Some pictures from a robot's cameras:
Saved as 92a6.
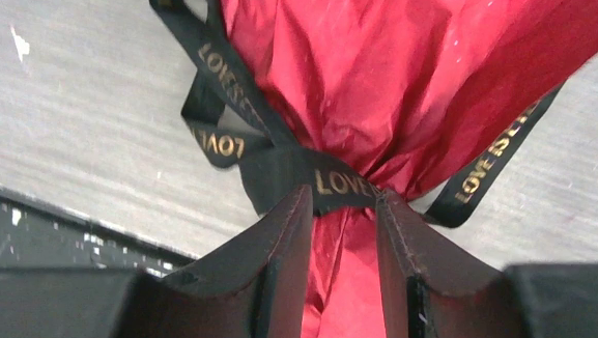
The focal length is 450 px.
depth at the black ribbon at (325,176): 26.5 centimeters.
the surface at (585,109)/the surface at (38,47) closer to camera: The surface at (585,109).
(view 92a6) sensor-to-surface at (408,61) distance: 26.3 centimeters.
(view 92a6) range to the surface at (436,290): 6.4 centimeters.
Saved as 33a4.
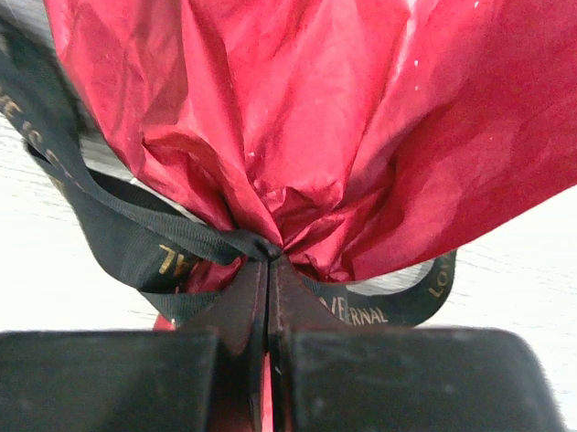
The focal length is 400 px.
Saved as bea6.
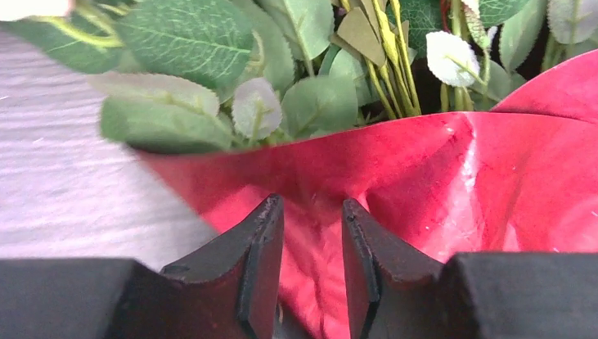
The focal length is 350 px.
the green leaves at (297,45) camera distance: 14.5 centimeters.
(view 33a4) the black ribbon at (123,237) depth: 16.5 centimeters.
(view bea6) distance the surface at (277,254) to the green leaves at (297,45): 8.3 centimeters.
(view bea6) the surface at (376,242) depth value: 9.1 centimeters.
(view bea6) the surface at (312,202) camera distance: 14.7 centimeters.
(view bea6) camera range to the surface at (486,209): 15.5 centimeters.
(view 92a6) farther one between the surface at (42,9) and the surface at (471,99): The surface at (42,9).
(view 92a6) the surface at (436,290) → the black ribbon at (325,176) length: 20.2 centimeters.
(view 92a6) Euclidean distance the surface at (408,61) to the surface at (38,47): 25.3 centimeters.
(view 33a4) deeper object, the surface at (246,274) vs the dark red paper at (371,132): The dark red paper at (371,132).
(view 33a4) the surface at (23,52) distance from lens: 16.3 centimeters.
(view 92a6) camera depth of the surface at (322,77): 27.9 centimeters.
